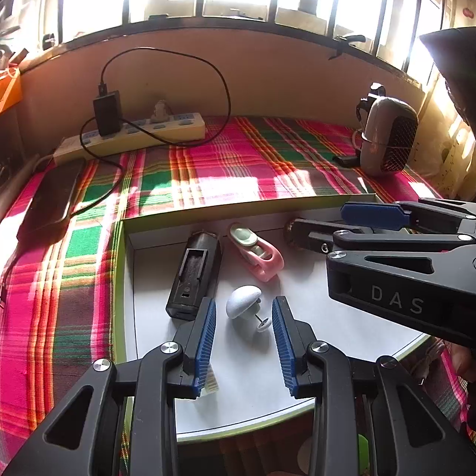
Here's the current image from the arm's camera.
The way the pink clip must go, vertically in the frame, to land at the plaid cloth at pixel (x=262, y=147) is up.
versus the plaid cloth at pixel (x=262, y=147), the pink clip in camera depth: closer
